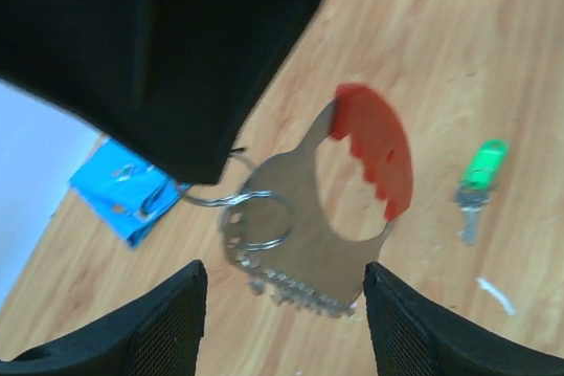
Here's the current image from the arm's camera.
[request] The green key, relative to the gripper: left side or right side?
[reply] Right, no doubt.
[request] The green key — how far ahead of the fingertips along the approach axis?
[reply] 16.8 centimeters or so.
